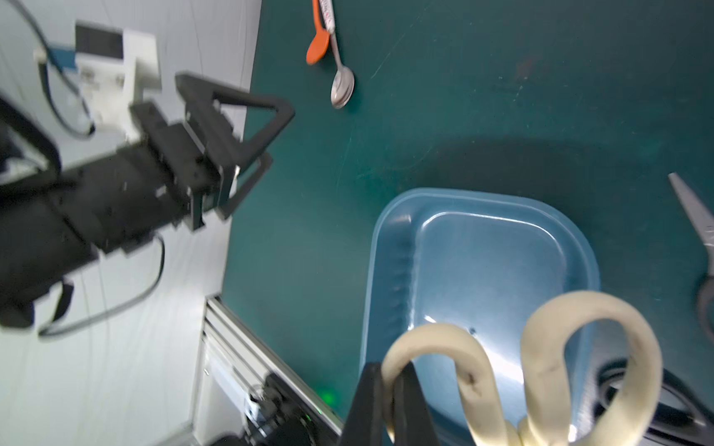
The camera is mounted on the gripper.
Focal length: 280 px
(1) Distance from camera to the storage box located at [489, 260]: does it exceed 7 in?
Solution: Yes.
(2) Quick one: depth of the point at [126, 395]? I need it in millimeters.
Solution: 501 mm.
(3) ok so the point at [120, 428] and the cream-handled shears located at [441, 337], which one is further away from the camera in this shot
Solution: The point at [120, 428].
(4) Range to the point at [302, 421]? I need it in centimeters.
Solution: 37.2 cm.
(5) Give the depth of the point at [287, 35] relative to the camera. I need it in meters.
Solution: 0.414 m.
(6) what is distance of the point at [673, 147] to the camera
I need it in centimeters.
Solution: 18.2 cm.
